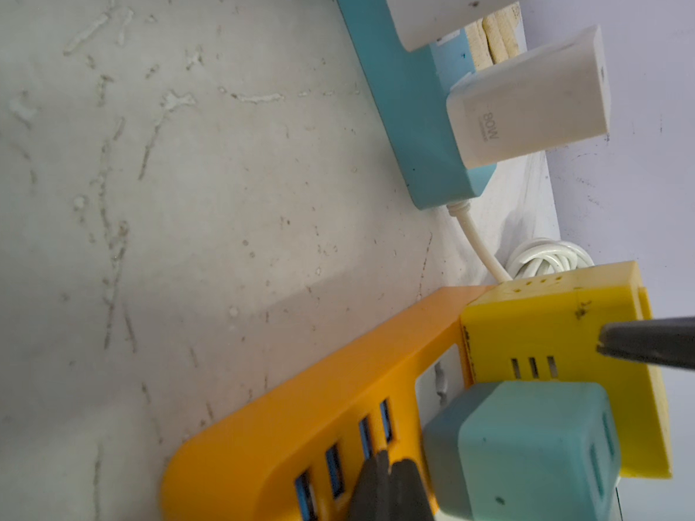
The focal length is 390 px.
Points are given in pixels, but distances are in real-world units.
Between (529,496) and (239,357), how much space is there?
83mm

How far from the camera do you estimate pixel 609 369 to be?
0.375ft

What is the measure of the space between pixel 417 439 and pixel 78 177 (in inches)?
4.04

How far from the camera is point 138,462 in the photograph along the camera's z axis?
3.59 inches

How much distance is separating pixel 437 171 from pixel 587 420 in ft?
0.373

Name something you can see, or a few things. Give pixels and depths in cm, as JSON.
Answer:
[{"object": "blue strip", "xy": [389, 75], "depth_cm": 16.6}, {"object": "orange power strip", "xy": [236, 479], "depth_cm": 8.0}, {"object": "teal plug", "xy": [523, 465], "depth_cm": 9.7}, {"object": "yellow adapter", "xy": [558, 337], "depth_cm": 12.4}]

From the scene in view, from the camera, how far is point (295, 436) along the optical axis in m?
0.088

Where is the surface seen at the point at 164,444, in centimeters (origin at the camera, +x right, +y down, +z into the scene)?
(-4.1, 3.9, 9.5)

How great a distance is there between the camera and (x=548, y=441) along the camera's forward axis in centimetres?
9.4

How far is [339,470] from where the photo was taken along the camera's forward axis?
0.298 feet

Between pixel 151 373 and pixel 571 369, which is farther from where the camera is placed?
pixel 571 369

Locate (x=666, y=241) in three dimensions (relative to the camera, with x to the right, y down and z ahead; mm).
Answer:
(393, -22, 441)

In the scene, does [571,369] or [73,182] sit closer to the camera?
[73,182]

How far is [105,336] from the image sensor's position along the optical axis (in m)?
0.089

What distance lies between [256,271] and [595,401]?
0.339 feet

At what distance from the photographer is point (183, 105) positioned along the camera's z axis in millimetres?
107

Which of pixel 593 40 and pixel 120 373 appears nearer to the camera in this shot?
pixel 120 373

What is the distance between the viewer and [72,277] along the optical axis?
86 millimetres
